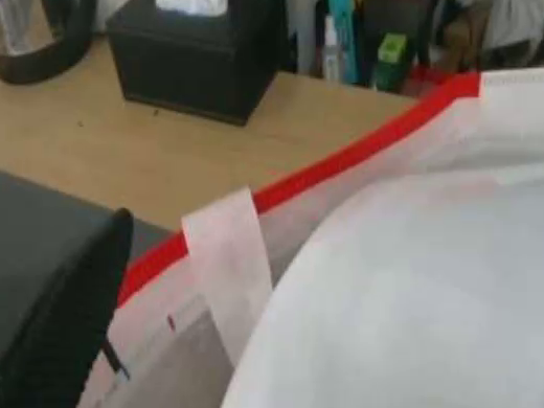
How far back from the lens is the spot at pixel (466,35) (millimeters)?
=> 1706 millimetres
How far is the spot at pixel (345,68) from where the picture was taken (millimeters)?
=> 1001 millimetres
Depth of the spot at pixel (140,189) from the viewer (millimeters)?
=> 624 millimetres
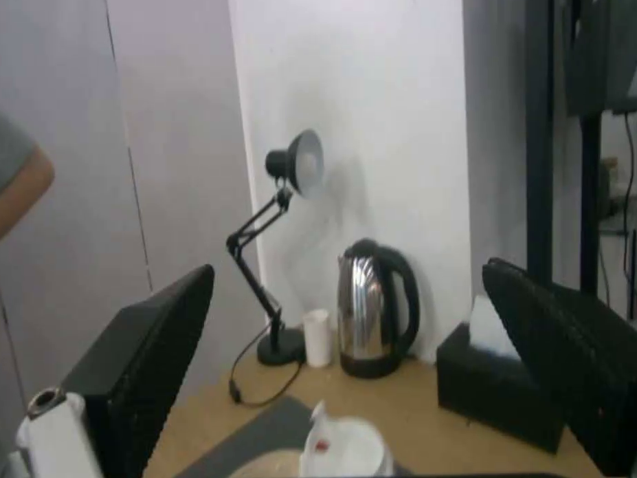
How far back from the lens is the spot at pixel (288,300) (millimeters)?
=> 1236 millimetres
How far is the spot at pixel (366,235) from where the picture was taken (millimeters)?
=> 896 millimetres
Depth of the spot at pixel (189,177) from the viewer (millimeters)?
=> 1162 millimetres
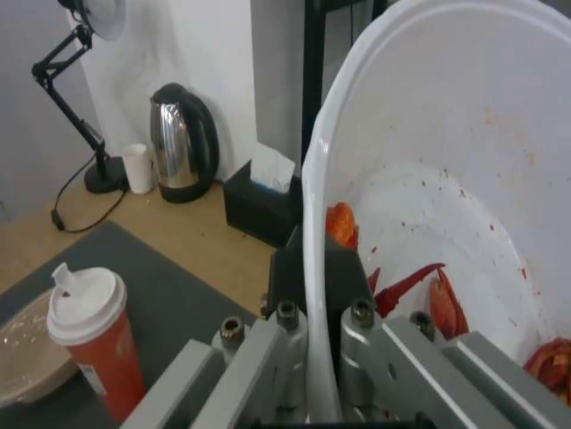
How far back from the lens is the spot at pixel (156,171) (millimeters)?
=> 915 millimetres
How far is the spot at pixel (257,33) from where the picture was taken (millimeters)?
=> 668 millimetres
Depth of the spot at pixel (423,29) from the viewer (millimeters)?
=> 147 millimetres
